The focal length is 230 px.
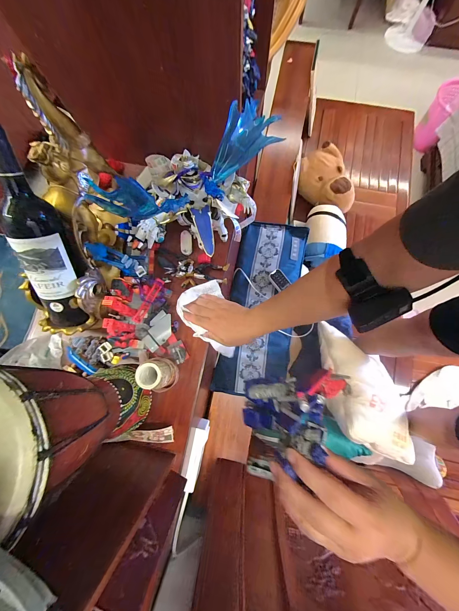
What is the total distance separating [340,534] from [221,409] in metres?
0.575

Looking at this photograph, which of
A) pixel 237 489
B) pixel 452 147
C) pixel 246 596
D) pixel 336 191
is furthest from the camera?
pixel 452 147

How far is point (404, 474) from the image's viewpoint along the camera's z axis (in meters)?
0.818

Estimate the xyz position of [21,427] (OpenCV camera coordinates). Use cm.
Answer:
(-15.3, 9.0, 16.9)

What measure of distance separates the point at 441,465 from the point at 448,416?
40.9 centimetres

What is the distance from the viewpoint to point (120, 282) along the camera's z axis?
44.3cm

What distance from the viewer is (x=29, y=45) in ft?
1.166

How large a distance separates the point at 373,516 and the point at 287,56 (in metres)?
1.553

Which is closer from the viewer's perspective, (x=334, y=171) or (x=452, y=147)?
(x=334, y=171)

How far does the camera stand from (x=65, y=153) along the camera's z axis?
37.0 centimetres

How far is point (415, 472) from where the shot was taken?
81.5 cm

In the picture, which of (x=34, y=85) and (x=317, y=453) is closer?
(x=317, y=453)

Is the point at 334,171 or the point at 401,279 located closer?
the point at 401,279

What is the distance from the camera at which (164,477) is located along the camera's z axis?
0.384 metres

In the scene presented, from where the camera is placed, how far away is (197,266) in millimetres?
495

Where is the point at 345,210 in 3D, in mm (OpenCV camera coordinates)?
(524, -429, 1037)

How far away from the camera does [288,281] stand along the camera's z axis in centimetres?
78.4

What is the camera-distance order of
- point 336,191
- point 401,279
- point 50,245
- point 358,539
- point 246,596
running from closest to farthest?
point 358,539 < point 401,279 < point 50,245 < point 246,596 < point 336,191

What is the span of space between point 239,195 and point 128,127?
12.90 inches

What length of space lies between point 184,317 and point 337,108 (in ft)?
5.264

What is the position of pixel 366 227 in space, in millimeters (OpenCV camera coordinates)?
(653, -374, 1092)

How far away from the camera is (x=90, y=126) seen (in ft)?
1.571

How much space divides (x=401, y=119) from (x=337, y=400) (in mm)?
1570
